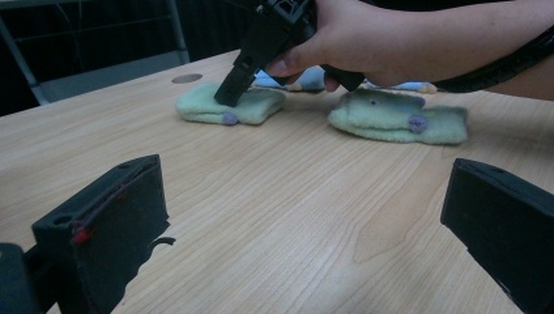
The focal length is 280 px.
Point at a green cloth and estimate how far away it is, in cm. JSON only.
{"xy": [199, 107], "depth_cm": 30.5}
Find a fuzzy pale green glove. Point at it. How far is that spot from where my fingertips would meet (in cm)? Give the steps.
Where the fingertips would meet: at (301, 176), depth ≈ 11.4 cm
Fuzzy pale green glove: at (382, 115), depth ≈ 24.9 cm
Forward = object depth - fingertip depth = 24.9 - 11.4 = 13.5 cm
Right of the fingertips ≈ 8.3 cm
Down from the fingertips ≈ -4.4 cm
Straight-line distance = sqrt(forward^2 + right^2 + down^2) = sqrt(13.5^2 + 8.3^2 + (-4.4)^2) = 16.4 cm
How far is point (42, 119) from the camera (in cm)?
36.3
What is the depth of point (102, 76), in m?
1.48
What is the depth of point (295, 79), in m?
0.29
